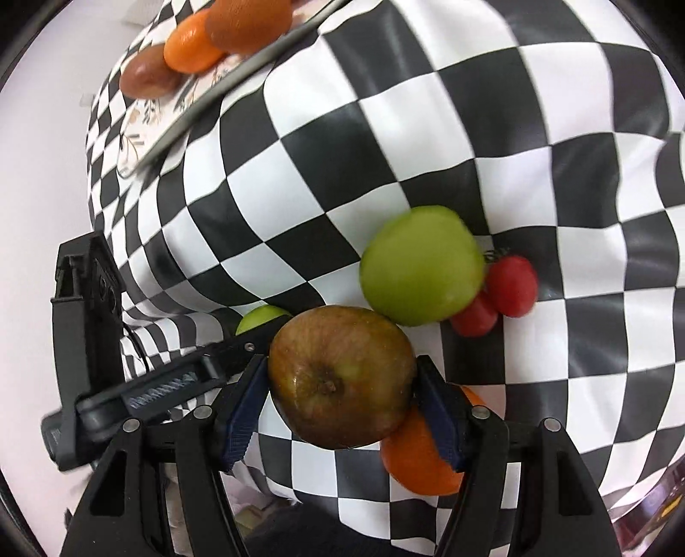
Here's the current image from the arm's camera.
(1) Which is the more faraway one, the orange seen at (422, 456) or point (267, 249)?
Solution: Point (267, 249) is farther.
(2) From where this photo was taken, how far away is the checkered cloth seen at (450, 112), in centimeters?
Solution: Maybe 8.4 centimeters.
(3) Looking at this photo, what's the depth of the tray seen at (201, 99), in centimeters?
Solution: About 12.3 centimeters from the camera.
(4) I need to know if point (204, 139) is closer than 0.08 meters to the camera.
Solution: no
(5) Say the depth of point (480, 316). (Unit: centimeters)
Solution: The depth is 12.6 centimeters.
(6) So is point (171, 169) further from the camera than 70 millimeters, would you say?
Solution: yes
